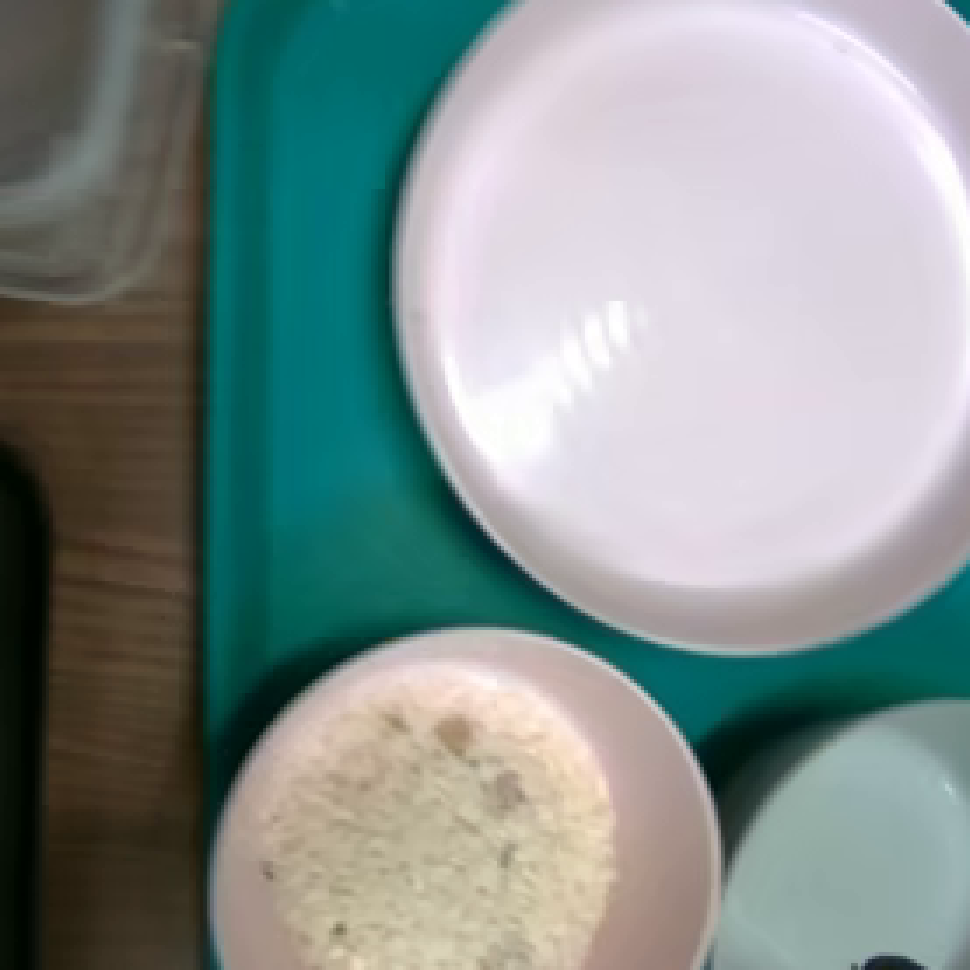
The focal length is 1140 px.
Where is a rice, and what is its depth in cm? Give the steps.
Pixel: (435, 807)
Endpoints: (314, 968), (577, 731)
Size in the image = √((577 − 314)² + (968 − 731)²) = 354 px
Real size ≈ 9.2 cm
Depth = focal length × real size ÷ size in the image = 1140 × 9.2 ÷ 354 = 29.6 cm
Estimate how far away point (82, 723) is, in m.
0.293
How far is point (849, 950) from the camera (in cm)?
32.6
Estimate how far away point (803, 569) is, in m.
0.312
